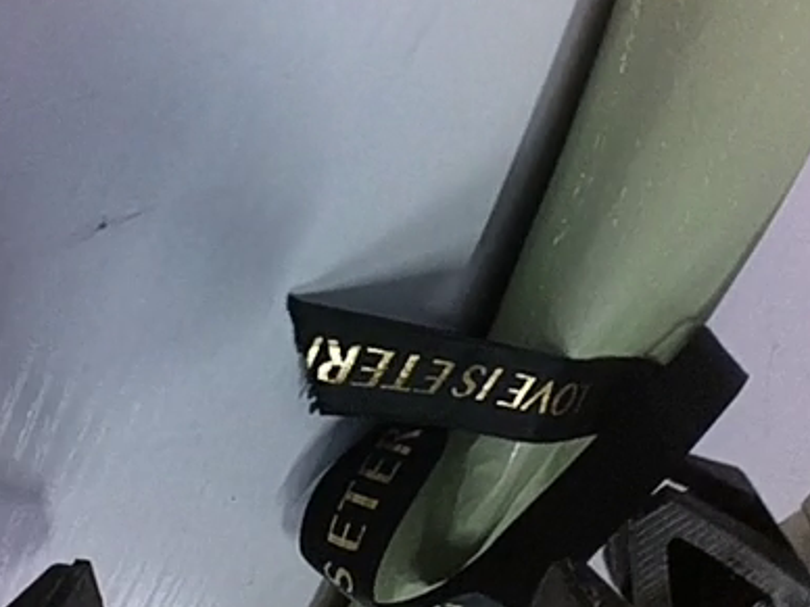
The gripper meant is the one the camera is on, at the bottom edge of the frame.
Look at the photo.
> Is the ribbon at (481,378) leftwards compared to the claw?
no
> Looking down the gripper's axis, how far ahead of the tips is the ribbon at (481,378)?
That'd be 6.4 cm.
